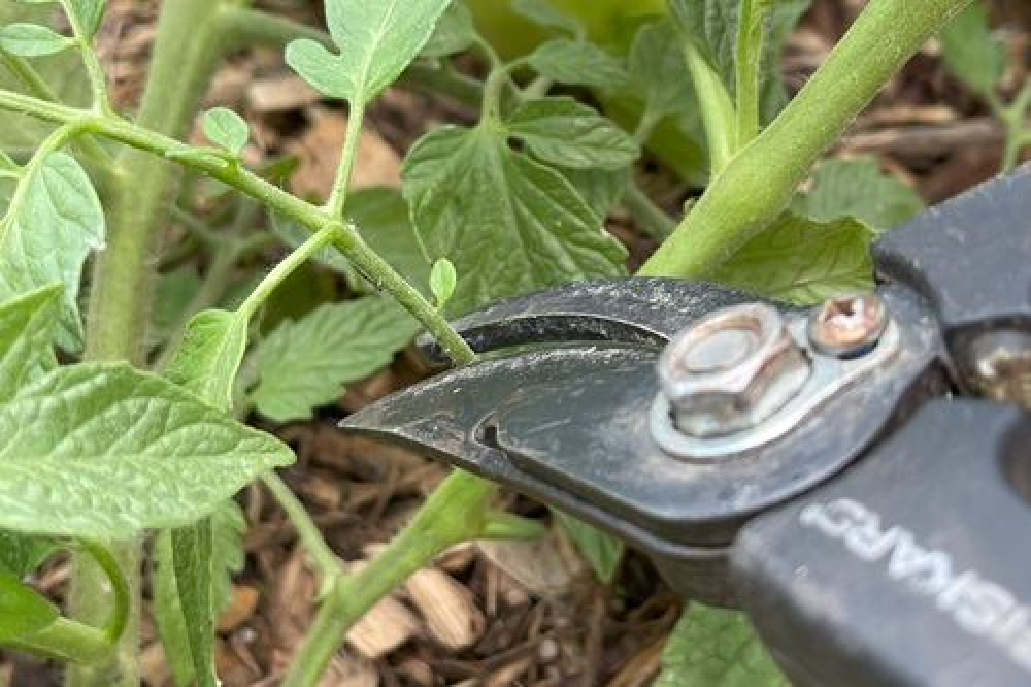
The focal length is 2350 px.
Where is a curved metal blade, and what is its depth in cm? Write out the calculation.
Location: (592, 314)
Endpoints: (419, 339), (782, 306)
Size in the image = sqrt((782 - 419)**2 + (339 - 306)**2) = 364 px
Real size ~ 4.5 cm
Depth = focal length * real size / size in the image = 2350 * 4.5 / 364 = 29.1 cm
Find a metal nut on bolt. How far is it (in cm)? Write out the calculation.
Location: (730, 370)
Endpoints: (671, 403), (792, 339)
Size in the image = sqrt((792 - 671)**2 + (403 - 339)**2) = 137 px
Real size ~ 1.5 cm
Depth = focal length * real size / size in the image = 2350 * 1.5 / 137 = 25.7 cm
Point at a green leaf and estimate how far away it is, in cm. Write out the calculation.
Location: (502, 217)
Endpoints: (405, 161), (621, 273)
Size in the image = sqrt((621 - 405)**2 + (273 - 161)**2) = 243 px
Real size ~ 3.6 cm
Depth = focal length * real size / size in the image = 2350 * 3.6 / 243 = 34.8 cm
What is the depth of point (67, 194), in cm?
28.5
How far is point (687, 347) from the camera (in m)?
0.27
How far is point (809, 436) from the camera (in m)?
0.26
